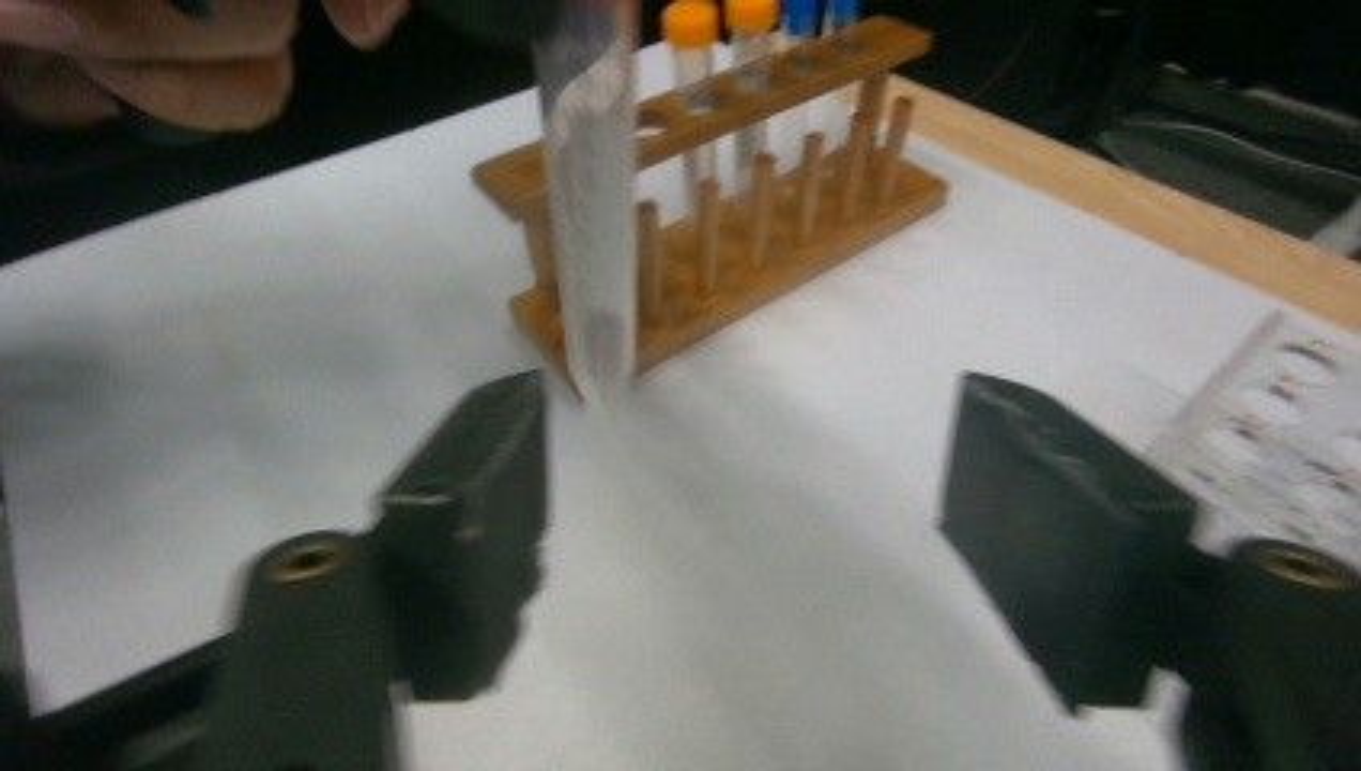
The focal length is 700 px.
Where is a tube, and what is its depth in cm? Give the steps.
Pixel: (585, 207)
Edges: (550, 203), (634, 198)
Size in pixels = sqrt((634 - 550)**2 + (203 - 198)**2) = 84 px
True size ~ 1.5 cm
Distance = focal length * true size / size in pixels = 700 * 1.5 / 84 = 12.5 cm
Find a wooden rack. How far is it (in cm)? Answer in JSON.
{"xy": [755, 207], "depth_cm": 30.8}
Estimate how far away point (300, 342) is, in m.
0.334
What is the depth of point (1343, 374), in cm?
20.7
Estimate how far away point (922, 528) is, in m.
0.255
